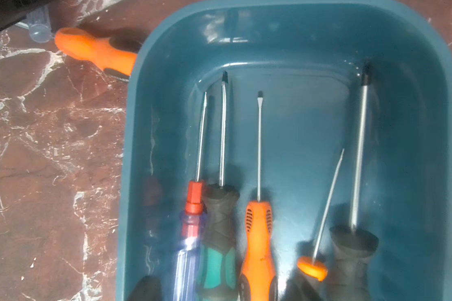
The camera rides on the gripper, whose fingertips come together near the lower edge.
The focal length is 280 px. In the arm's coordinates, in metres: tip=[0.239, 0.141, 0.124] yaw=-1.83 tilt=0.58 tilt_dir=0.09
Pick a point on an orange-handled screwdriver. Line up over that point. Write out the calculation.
Orange-handled screwdriver: pixel (258, 271)
Going straight down, the gripper lands at: (253, 223)
Error right in the picture ≈ 0.003 m
Error up in the picture ≈ -0.028 m
Picture right, in the arm's axes = (cos(yaw), sin(yaw)) = (cos(-1.83), sin(-1.83)) = (-0.256, -0.967)
Picture up, in the arm's axes = (-sin(yaw), cos(yaw)) = (0.967, -0.256)
Move = error right × picture right + error up × picture up = 0.003 × (-0.256, -0.967) + (-0.028) × (0.967, -0.256) = (-0.028, 0.004) m
New position = tip + move = (0.239, 0.141) + (-0.028, 0.004) = (0.211, 0.145) m
Length of the move = √((-0.028)² + 0.004²) = 0.028 m
Lined up already (within 0.02 m)? 0.028 ≥ 0.02, so no
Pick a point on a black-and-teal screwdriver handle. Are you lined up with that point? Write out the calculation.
Black-and-teal screwdriver handle: pixel (354, 245)
Going straight down, the gripper lands at: (253, 223)
Error right in the picture ≈ 0.062 m
Error up in the picture ≈ -0.007 m
Picture right, in the arm's axes = (cos(yaw), sin(yaw)) = (cos(-1.83), sin(-1.83)) = (-0.256, -0.967)
Picture up, in the arm's axes = (-sin(yaw), cos(yaw)) = (0.967, -0.256)
Move = error right × picture right + error up × picture up = 0.062 × (-0.256, -0.967) + (-0.007) × (0.967, -0.256) = (-0.023, -0.058) m
New position = tip + move = (0.239, 0.141) + (-0.023, -0.058) = (0.216, 0.083) m
Length of the move = √((-0.023)² + (-0.058)²) = 0.062 m
Lined up (within 0.02 m)? 0.062 ≥ 0.02, so no
